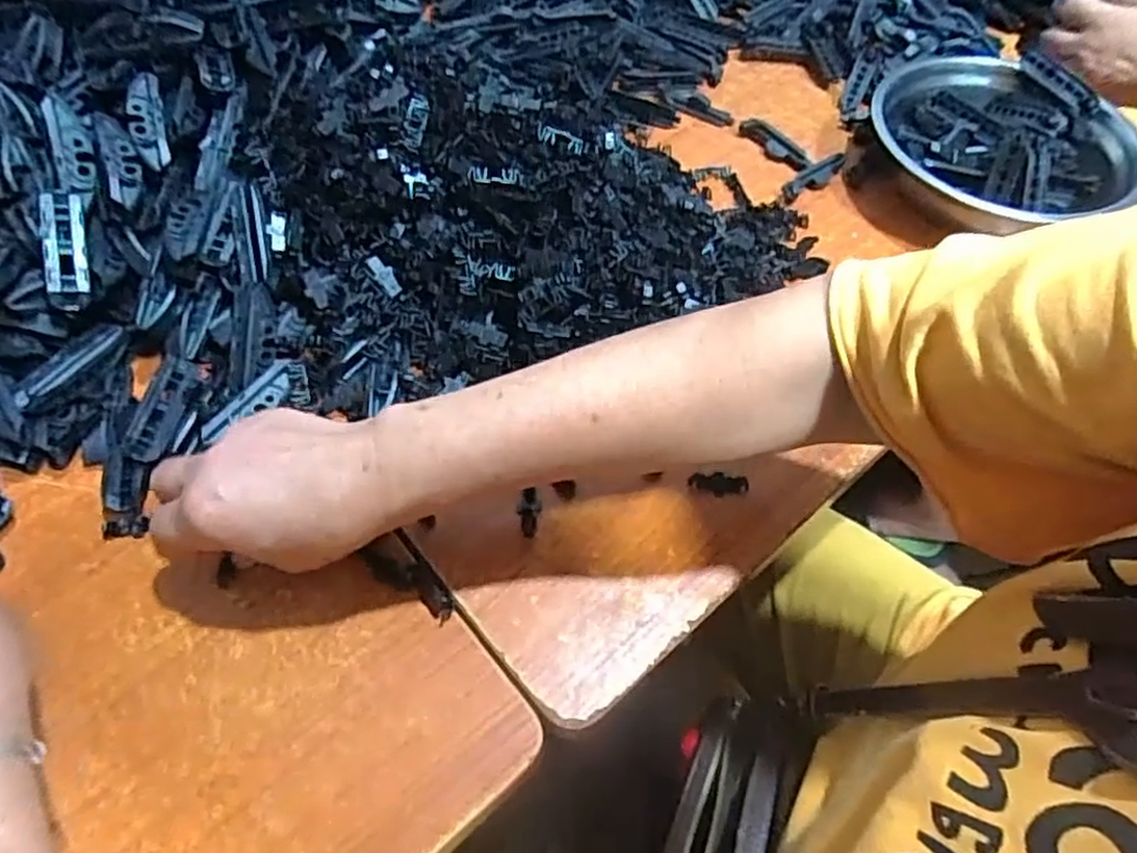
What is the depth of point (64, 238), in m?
0.41
